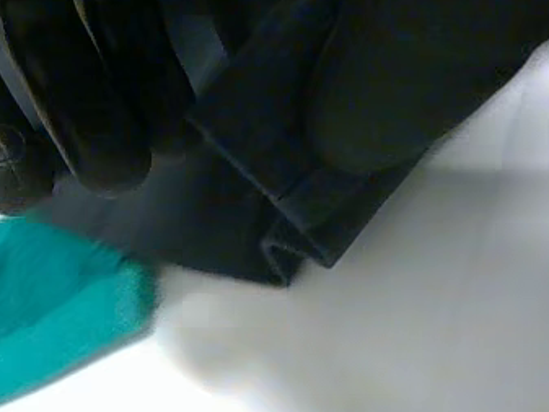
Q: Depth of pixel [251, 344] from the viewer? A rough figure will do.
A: 0.15 m
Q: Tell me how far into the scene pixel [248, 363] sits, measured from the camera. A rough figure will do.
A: 0.15 m
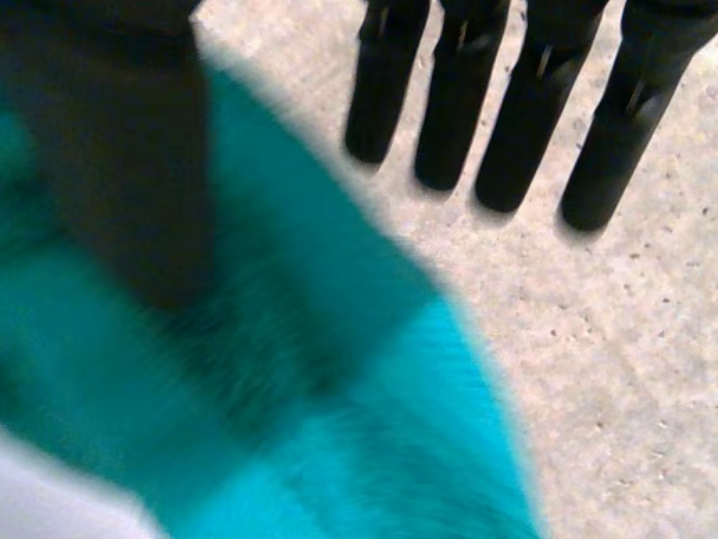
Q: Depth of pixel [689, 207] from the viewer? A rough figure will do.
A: 0.50 m
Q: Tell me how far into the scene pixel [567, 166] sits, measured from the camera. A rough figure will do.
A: 0.54 m
